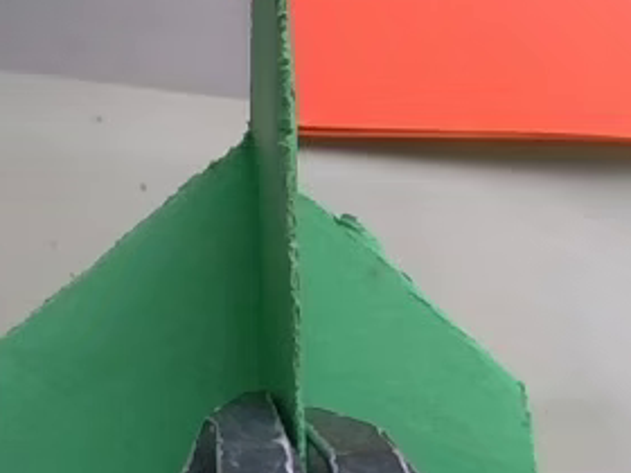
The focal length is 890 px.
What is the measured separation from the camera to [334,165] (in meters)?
0.212

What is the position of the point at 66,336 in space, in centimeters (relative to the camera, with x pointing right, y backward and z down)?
(-4.0, -13.6, 1.6)

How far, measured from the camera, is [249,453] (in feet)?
0.243

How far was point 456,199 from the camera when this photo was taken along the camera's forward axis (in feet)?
0.716

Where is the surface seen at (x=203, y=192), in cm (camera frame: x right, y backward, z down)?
(-1.7, -13.6, -0.6)

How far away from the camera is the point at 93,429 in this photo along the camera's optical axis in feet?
0.406

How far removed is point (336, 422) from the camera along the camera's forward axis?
0.083 m

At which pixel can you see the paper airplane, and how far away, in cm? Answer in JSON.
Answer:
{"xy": [179, 370], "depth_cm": 11.8}

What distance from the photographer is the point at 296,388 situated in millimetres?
85

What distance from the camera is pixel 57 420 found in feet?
0.421

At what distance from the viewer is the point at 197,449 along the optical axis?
75mm
